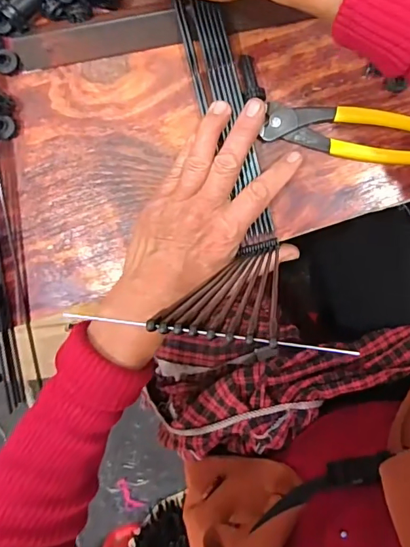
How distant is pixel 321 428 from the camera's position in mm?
472

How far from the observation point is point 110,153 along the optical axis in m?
0.373

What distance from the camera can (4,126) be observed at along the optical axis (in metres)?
0.371

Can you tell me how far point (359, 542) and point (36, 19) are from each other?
0.434 meters

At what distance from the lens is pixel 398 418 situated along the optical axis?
410 mm

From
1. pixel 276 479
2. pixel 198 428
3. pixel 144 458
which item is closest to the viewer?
pixel 276 479

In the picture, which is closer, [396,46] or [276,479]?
[396,46]

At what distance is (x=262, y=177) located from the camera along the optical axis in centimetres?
33.5

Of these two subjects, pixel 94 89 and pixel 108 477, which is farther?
pixel 108 477

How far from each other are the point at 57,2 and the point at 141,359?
278 mm

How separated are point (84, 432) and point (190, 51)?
28.7cm

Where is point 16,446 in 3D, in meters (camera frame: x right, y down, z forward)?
(-0.125, 0.116, 0.361)

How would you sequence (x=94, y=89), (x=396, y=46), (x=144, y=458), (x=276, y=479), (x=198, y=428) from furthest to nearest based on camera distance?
(x=144, y=458) > (x=198, y=428) > (x=276, y=479) > (x=94, y=89) > (x=396, y=46)

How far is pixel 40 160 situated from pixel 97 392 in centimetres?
18.9

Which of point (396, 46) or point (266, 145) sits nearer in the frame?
point (396, 46)

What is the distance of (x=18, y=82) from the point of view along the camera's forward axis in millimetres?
375

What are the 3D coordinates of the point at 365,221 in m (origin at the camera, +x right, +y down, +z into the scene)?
(0.210, -0.069, 0.539)

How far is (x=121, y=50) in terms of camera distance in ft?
1.165

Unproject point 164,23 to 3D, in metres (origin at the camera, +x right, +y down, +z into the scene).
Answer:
(-0.030, -0.200, 0.342)

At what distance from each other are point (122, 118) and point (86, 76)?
0.045m

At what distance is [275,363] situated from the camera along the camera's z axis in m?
0.506

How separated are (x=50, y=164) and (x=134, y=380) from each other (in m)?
0.185

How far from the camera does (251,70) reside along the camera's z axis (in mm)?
334
